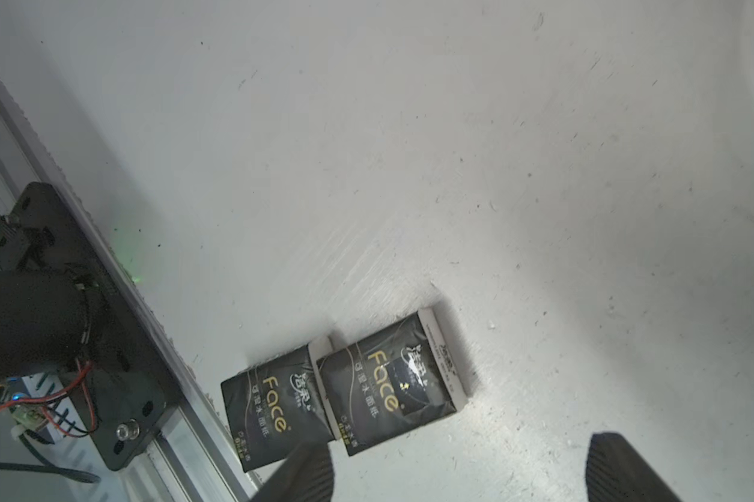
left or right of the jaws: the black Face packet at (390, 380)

Left

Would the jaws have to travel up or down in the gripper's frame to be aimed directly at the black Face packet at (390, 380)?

Down

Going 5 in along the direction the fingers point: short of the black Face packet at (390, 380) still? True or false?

False

